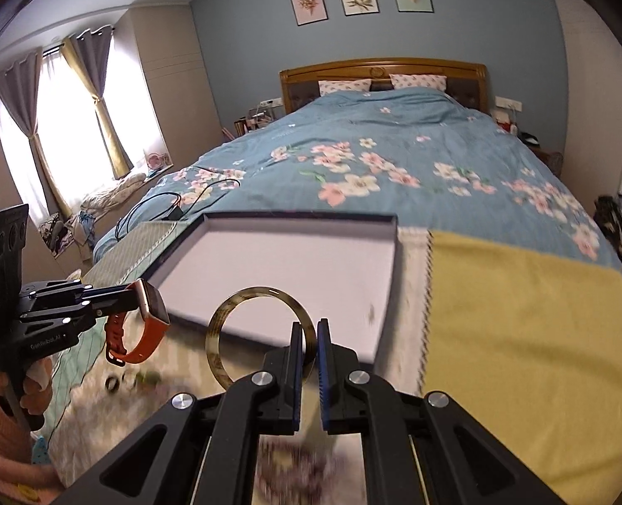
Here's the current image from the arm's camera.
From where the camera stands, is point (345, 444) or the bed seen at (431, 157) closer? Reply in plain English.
The nearer to the camera, of point (345, 444) and the bed seen at (431, 157), is point (345, 444).
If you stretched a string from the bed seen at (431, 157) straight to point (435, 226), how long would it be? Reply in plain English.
The Euclidean distance from the bed seen at (431, 157) to point (435, 226) measures 47.8 cm.
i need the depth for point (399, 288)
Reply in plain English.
In camera coordinates, point (399, 288) has a depth of 24.0 cm.
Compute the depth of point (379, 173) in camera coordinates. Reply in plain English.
From the viewpoint of this photo, point (379, 173) is 62.4 cm away.
